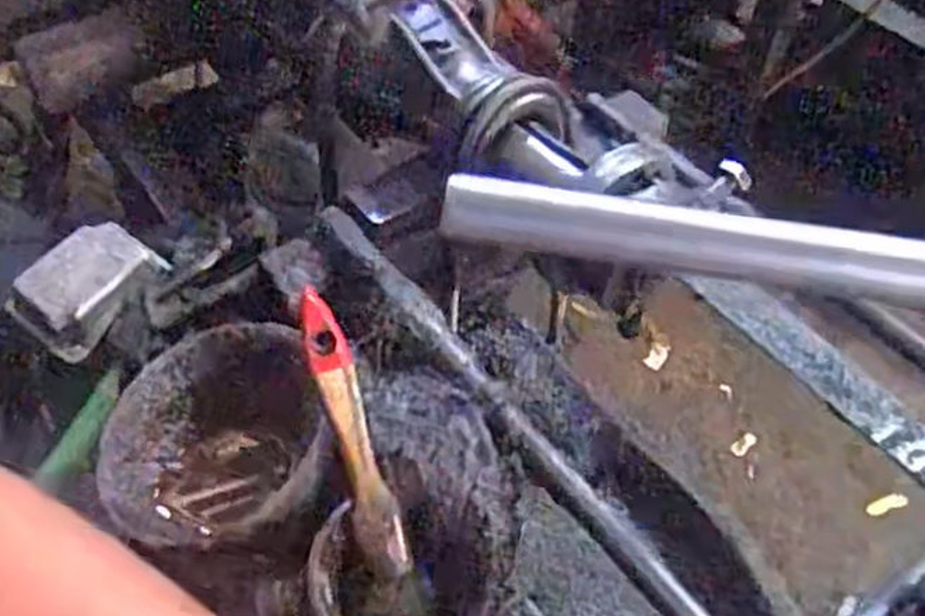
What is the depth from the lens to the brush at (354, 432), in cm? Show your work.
Opposite edges: (312, 288), (392, 578)
True size parallel to the image plane ~ 14.1 cm
Apparent size = sqrt((392 - 312)**2 + (578 - 288)**2) = 301 px
Focal length ~ 940 px
Depth = focal length * true size / apparent size = 940 * 14.1 / 301 = 44.0 cm
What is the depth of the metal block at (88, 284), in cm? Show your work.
Opposite edges: (129, 233), (33, 337)
True size parallel to the image plane ~ 8.9 cm
Apparent size = sqrt((129 - 33)**2 + (337 - 233)**2) = 142 px
Depth = focal length * true size / apparent size = 940 * 8.9 / 142 = 58.9 cm
